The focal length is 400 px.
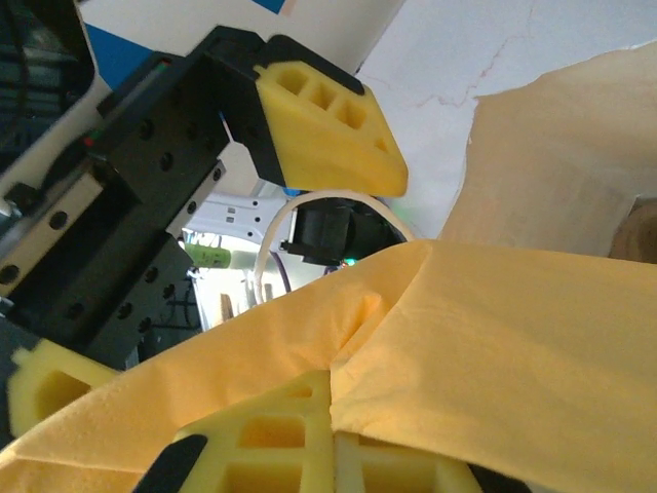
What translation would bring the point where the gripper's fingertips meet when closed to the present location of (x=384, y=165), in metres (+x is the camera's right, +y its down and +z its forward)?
(0.019, -0.062, 0.048)

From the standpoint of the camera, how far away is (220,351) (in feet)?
0.325

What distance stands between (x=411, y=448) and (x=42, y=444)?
7.8 centimetres

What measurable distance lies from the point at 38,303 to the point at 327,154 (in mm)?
106

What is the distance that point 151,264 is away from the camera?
151 millimetres

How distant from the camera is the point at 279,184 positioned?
0.184 m

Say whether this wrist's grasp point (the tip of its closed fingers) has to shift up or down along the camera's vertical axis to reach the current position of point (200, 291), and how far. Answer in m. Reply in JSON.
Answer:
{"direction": "down", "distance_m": 0.074}

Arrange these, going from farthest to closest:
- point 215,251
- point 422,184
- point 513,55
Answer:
point 215,251
point 422,184
point 513,55

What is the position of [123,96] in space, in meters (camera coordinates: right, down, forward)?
(-0.068, -0.050, 0.133)

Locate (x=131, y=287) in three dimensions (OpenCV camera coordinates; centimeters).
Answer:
(-7.1, 1.5, 14.6)

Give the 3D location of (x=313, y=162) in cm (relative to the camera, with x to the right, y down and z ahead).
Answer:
(-0.5, -3.3, 15.8)

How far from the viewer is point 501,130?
173 millimetres

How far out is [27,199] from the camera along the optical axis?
0.117 metres

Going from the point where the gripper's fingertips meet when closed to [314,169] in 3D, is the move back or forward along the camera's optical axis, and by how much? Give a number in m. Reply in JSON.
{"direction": "forward", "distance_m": 0.068}

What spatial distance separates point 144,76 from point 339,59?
1.960 ft

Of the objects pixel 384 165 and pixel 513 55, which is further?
pixel 513 55

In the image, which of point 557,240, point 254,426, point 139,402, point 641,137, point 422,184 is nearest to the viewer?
point 254,426

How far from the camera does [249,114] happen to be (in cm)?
15.3

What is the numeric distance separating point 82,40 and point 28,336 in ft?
0.235

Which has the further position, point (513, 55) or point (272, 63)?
point (513, 55)

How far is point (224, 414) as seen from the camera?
0.070 metres

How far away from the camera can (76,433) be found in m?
0.087

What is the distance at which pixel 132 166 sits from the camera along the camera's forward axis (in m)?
0.129

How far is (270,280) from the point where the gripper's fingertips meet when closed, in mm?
668

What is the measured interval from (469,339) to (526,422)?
18 mm

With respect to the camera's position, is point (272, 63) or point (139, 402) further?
point (272, 63)

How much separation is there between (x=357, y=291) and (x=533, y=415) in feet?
0.165
